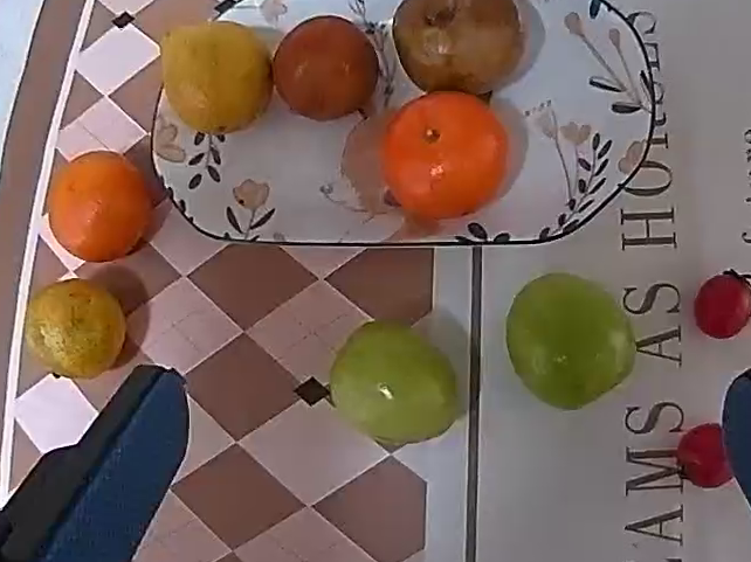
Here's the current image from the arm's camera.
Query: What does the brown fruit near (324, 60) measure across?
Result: Roughly 0.05 m.
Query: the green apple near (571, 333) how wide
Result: Roughly 0.05 m.
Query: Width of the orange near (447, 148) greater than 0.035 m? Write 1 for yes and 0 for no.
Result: 1
